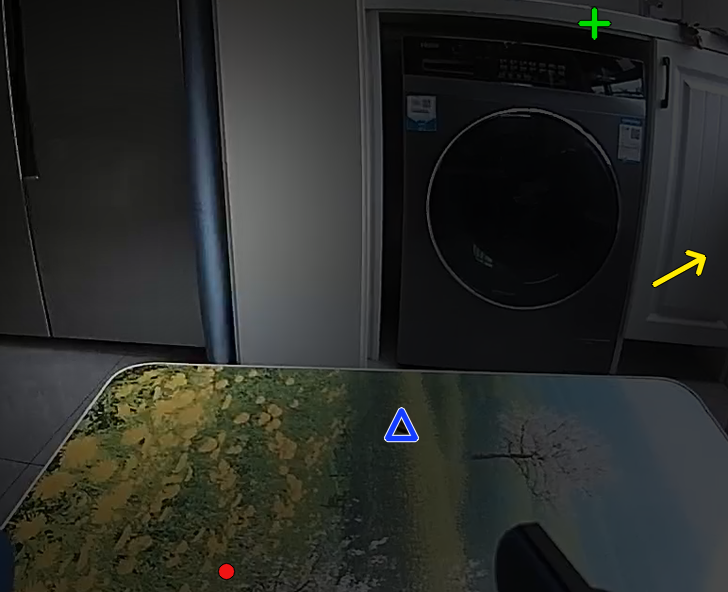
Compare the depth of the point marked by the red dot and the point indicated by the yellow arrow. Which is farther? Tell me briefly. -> the point indicated by the yellow arrow
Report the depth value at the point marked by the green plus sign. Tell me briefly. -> About 3.9 ft.
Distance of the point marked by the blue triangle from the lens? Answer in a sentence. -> I'd say 1.5 ft.
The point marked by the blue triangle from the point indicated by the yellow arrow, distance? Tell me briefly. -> ~4.3 ft
